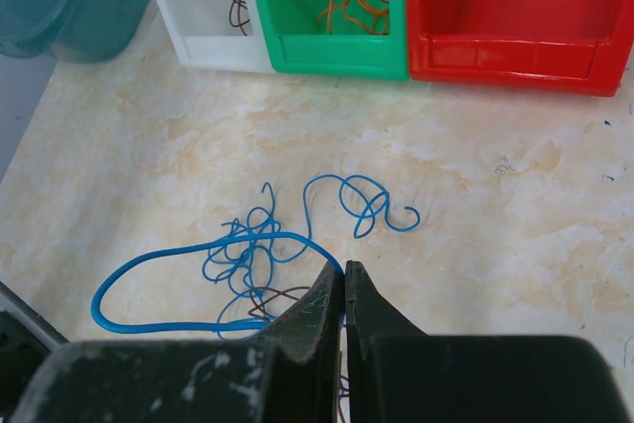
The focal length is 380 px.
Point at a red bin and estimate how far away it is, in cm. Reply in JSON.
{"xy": [547, 44], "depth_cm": 20.4}
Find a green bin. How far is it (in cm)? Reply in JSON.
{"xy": [344, 53], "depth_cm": 27.1}
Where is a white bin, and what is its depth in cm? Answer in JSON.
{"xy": [212, 44], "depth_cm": 33.5}
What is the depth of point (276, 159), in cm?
32.6
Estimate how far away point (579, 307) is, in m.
0.20
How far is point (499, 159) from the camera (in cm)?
24.4
